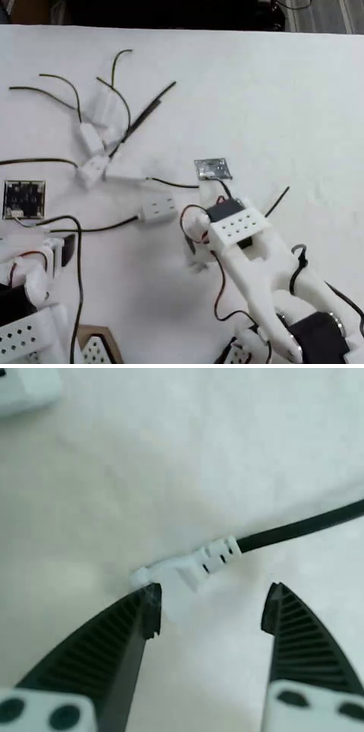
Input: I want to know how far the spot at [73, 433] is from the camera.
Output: Roughly 10.9 cm.
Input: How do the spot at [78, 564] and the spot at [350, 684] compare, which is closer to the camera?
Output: The spot at [350, 684].
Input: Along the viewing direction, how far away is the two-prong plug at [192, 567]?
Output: Roughly 12.9 cm.
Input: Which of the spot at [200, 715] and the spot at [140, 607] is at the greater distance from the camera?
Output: The spot at [200, 715].
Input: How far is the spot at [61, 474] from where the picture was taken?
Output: Roughly 11.5 cm.
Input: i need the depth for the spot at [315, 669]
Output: Roughly 8.6 cm.
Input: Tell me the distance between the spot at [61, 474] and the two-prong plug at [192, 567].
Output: Roughly 5.6 cm.
